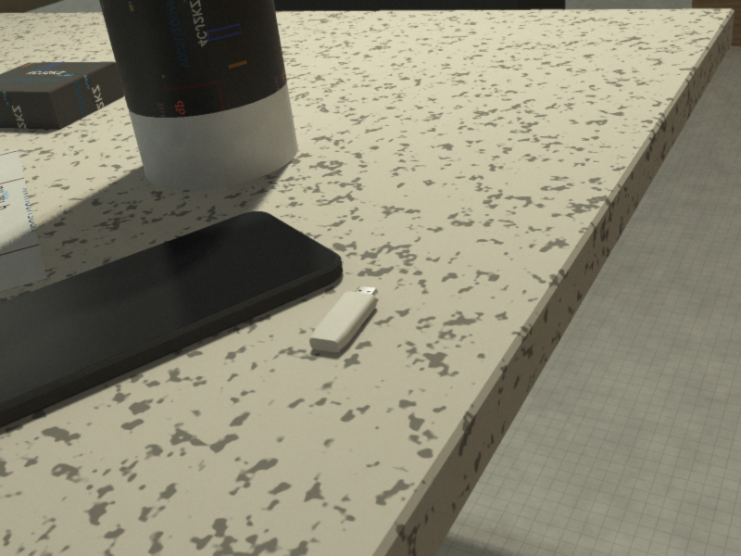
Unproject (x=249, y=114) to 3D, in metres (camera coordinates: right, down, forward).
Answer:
(-0.062, -0.084, 0.435)

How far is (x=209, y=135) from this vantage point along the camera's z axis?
43.2cm

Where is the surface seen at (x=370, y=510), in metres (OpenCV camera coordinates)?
(0.000, 0.063, 0.227)

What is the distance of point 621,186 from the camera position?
393 millimetres

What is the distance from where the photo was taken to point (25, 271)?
1.253ft

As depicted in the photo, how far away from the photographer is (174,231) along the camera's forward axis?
403 mm

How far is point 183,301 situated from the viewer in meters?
0.32

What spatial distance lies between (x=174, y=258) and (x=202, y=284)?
0.103 ft

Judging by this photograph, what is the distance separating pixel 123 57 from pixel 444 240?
0.19 meters

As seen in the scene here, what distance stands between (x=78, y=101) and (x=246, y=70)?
0.21m

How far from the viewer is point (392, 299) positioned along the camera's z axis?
0.32m

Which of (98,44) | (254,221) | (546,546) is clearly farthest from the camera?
(546,546)

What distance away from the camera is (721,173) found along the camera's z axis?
2.14 m

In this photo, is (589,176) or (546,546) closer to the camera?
(589,176)

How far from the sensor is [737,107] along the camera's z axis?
2540 mm

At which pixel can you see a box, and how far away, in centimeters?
(56, 93), 56.4 centimeters

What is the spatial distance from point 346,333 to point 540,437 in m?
1.12

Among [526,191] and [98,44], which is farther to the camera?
[98,44]
